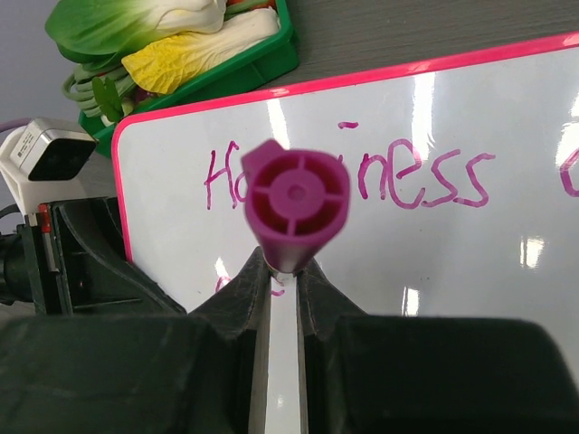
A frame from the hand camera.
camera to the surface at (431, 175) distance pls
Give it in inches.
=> 6.5in.
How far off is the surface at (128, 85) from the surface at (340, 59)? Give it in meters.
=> 0.294m.
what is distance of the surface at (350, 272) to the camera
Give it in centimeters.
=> 19.3cm.
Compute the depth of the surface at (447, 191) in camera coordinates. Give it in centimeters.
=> 16.3cm.
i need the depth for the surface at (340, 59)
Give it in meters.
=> 0.441m.
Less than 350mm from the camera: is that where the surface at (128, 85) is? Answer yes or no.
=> No.
